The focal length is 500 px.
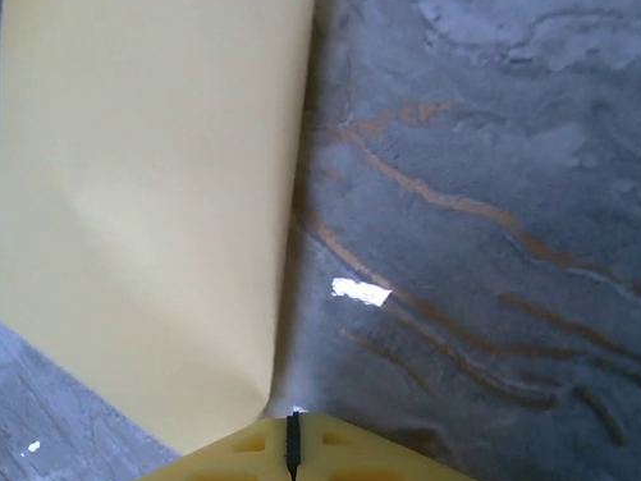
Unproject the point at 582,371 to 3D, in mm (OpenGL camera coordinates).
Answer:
(33, -17, -64)

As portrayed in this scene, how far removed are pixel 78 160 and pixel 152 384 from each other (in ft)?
0.19

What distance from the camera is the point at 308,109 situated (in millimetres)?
77

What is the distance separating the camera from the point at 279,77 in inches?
3.04

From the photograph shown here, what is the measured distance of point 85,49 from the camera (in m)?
0.10

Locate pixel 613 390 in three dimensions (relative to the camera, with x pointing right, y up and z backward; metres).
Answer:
(0.036, -0.018, -0.063)

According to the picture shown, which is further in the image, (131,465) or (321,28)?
(131,465)

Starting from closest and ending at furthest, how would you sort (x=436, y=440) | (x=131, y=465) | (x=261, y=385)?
1. (x=436, y=440)
2. (x=261, y=385)
3. (x=131, y=465)

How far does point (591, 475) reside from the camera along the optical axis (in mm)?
68

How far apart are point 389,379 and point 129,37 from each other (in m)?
0.08

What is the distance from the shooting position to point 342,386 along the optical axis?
9.0 centimetres

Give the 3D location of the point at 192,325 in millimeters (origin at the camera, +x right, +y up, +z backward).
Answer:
(-28, -19, -109)

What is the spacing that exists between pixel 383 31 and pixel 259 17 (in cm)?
2.1

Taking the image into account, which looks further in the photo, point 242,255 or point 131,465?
point 131,465

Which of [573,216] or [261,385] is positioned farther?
[261,385]

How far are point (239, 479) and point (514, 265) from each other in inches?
1.86

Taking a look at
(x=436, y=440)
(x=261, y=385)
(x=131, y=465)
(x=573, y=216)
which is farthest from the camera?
(x=131, y=465)

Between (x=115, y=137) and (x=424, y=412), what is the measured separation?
8.2cm

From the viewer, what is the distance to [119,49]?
0.10m

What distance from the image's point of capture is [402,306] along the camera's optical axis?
0.255 feet

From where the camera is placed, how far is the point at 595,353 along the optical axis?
2.47 inches

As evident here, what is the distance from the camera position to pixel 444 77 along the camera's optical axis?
0.06 metres
